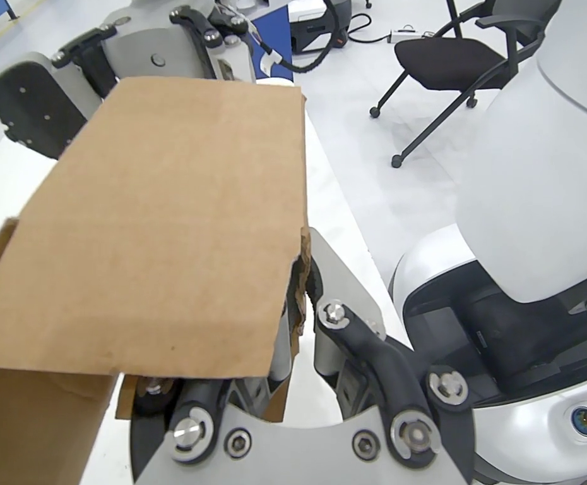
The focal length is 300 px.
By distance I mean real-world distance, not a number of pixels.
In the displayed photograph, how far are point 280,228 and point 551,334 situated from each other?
80.7 cm

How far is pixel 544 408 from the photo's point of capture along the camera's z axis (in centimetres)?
50.0

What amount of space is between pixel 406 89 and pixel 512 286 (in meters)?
1.967

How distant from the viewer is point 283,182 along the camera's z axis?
8.8 centimetres

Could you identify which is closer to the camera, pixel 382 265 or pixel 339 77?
pixel 382 265

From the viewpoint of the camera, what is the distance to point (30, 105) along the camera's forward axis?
16.0cm

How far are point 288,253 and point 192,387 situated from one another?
37 mm

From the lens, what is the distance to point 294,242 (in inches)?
3.03

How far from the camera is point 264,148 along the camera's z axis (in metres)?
0.097

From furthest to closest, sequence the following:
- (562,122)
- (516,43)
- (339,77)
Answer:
(339,77) > (516,43) > (562,122)

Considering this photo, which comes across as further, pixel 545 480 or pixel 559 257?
pixel 545 480

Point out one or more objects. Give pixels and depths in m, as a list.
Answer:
- black office chair [462, 55]: 1.235 m

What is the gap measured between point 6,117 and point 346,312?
0.676 feet

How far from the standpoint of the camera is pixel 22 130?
0.539 feet

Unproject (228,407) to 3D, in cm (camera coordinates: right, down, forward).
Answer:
(-1.4, 3.5, 6.5)

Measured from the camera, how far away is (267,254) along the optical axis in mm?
74

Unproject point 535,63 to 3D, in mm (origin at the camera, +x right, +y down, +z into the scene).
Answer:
(202, -149, 231)

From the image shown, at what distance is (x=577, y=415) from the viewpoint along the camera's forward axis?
1.557 ft
